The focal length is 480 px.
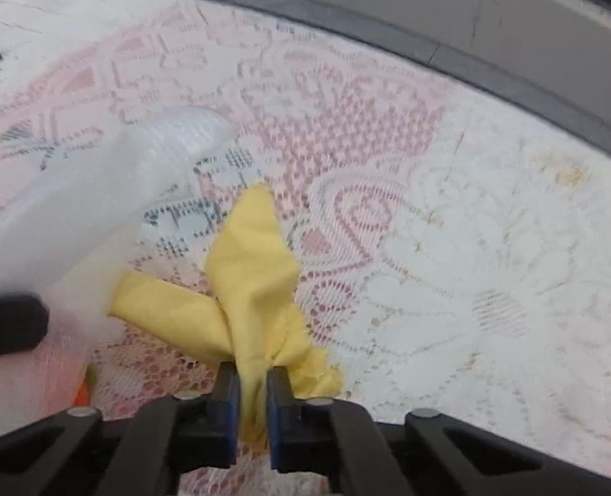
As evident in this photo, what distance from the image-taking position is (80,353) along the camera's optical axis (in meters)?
0.150

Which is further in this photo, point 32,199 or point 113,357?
point 113,357

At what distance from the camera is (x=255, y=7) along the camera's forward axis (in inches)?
55.53

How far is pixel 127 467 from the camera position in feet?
0.213

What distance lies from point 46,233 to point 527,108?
138.5 cm

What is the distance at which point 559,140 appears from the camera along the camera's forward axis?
14.71 inches

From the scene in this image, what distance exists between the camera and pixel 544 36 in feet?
4.049

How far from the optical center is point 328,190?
280 millimetres

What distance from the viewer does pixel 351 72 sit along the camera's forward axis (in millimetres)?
381

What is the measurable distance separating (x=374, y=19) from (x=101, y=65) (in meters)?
1.322

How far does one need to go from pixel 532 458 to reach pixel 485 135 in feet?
1.061

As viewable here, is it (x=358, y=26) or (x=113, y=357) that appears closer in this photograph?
(x=113, y=357)

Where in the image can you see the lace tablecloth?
[489, 247]

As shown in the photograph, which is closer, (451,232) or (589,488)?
(589,488)

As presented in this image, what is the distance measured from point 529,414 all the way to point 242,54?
0.333 m

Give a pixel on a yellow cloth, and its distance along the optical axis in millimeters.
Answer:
[258,280], 141 millimeters

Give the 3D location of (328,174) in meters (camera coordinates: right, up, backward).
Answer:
(0.014, 0.044, -0.289)

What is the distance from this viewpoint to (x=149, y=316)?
0.458 feet

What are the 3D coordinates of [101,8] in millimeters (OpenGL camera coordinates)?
(-201, 247, -421)
